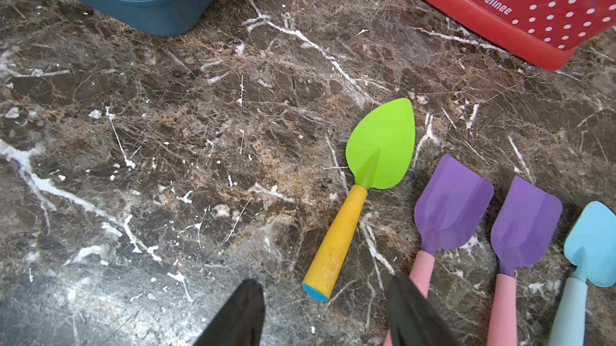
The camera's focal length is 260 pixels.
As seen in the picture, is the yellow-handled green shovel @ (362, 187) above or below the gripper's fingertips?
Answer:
Above
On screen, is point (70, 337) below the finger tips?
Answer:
Yes
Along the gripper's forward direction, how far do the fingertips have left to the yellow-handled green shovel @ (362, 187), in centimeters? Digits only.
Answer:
15.9
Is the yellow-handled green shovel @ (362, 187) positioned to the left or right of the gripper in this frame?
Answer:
right
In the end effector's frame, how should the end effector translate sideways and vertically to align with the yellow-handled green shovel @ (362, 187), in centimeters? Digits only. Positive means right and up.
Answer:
[3.6, -7.2]
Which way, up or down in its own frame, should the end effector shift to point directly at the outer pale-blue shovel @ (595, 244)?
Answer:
down
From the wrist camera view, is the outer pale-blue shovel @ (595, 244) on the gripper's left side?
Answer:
No
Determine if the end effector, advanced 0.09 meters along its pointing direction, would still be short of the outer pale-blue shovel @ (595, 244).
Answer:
Yes
